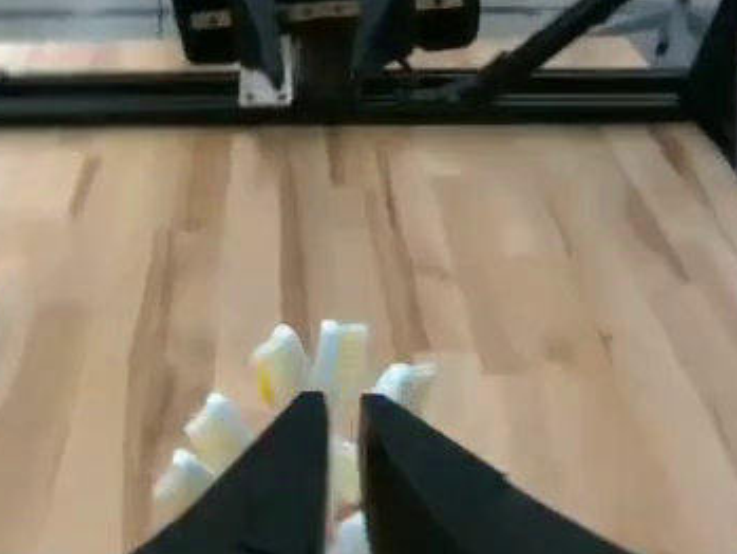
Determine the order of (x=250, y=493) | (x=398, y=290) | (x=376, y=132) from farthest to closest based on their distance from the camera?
(x=376, y=132) > (x=398, y=290) > (x=250, y=493)

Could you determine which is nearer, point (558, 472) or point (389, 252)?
point (558, 472)

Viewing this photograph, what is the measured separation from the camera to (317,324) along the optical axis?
1.563 feet

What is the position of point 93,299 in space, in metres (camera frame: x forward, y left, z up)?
(0.474, 0.199, -0.016)

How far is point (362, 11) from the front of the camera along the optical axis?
1.313 feet

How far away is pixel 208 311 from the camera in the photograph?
0.47 metres

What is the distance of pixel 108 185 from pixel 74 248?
0.08 metres

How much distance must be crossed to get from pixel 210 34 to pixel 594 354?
0.33 m

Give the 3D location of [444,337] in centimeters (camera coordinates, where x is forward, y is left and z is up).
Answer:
(47.7, -5.0, -4.1)

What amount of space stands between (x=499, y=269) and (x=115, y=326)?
285 millimetres

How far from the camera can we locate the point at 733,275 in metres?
0.55

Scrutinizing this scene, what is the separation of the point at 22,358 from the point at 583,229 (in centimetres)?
43.5

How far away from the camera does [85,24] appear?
8.290 ft

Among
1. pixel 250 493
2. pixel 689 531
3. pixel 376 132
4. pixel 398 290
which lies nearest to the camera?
pixel 250 493

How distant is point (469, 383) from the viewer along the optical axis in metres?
0.45

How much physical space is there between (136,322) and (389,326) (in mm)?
177

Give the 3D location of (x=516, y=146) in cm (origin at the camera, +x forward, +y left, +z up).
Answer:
(65.1, -13.2, 11.8)

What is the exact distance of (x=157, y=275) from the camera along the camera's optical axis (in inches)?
19.49

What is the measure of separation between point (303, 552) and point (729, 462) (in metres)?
0.43

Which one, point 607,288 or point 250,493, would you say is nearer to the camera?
point 250,493

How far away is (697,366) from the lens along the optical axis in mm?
478

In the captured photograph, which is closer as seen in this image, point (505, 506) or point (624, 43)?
point (505, 506)

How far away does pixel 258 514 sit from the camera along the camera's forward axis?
65 millimetres
